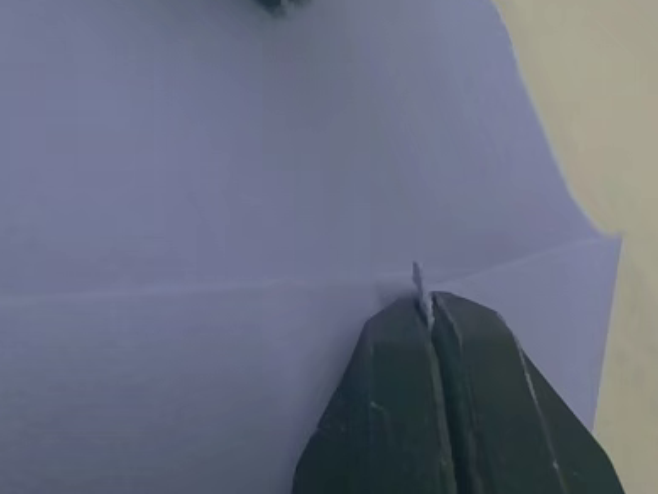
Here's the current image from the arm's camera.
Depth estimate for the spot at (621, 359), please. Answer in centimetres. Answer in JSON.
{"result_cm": 12.6}
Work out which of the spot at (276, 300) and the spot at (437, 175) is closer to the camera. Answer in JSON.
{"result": "spot at (276, 300)"}
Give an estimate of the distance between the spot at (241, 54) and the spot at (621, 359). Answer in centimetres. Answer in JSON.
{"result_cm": 9.1}
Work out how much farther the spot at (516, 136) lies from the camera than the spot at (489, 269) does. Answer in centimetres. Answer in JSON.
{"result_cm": 2.6}
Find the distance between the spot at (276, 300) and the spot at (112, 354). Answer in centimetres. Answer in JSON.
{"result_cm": 2.2}
